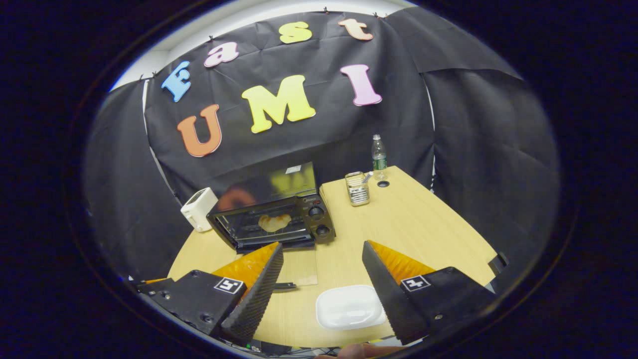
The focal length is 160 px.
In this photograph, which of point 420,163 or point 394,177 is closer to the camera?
point 394,177

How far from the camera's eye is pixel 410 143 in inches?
33.68

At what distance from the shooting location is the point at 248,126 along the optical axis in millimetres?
730

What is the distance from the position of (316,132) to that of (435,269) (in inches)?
31.38

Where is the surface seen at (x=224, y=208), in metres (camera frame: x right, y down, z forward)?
(-0.251, 0.077, 0.365)

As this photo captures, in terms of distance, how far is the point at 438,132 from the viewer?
0.763m

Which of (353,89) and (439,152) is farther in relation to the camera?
(439,152)

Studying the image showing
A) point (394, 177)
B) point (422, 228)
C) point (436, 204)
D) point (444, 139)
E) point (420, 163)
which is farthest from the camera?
point (420, 163)

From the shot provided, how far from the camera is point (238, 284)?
6.3cm

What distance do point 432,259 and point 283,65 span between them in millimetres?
1080

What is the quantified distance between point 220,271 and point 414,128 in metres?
1.092

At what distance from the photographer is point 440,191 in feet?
2.999

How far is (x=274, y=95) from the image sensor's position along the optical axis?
0.689 metres

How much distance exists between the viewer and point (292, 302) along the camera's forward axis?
249mm

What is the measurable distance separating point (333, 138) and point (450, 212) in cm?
66.1

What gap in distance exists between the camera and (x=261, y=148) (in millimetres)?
785

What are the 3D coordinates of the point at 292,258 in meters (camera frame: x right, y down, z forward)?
(-0.072, 0.228, 0.383)

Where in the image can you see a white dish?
[349,306]
